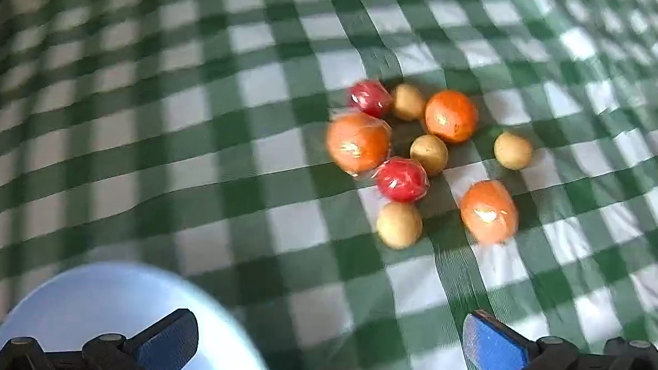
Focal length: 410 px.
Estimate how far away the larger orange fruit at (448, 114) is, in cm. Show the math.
Actual size ≈ 3.7 cm
Endpoints: (426, 103), (475, 128)
Size in the image = √((475 − 426)² + (128 − 103)²) = 55 px
Distance = focal length × actual size ÷ size in the image = 410 × 3.7 ÷ 55 = 27.6 cm
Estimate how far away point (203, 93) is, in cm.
28.7
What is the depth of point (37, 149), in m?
0.263
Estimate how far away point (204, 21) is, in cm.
31.7
